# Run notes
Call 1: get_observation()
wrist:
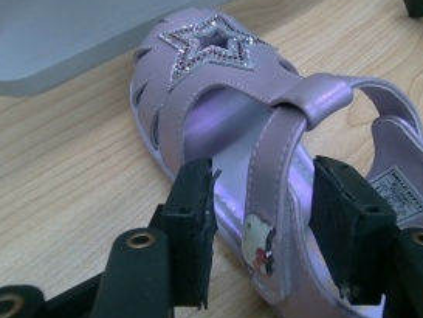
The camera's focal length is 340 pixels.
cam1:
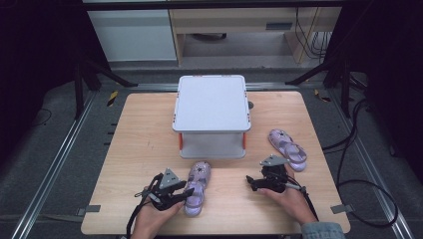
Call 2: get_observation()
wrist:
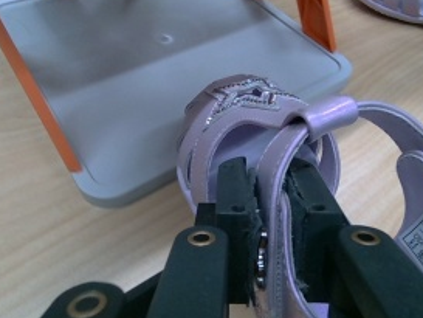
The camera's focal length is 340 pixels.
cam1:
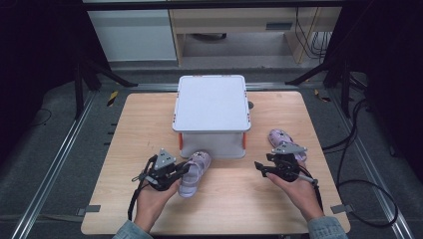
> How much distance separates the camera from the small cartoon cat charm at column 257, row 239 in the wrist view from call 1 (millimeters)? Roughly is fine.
81
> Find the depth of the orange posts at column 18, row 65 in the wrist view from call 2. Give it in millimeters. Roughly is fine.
189
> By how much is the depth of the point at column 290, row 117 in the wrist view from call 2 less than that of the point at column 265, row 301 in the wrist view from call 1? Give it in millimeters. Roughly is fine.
31
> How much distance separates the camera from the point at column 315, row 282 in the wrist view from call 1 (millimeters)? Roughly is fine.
79
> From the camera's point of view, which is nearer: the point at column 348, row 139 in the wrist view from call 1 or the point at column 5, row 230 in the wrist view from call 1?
point at column 5, row 230 in the wrist view from call 1
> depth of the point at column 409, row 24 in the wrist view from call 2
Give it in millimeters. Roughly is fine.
355
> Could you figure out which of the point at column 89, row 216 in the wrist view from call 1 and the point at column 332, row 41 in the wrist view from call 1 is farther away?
point at column 332, row 41 in the wrist view from call 1
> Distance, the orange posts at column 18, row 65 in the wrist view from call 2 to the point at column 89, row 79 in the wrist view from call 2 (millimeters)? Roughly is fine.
82
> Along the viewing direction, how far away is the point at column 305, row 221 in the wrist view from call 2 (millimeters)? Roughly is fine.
78
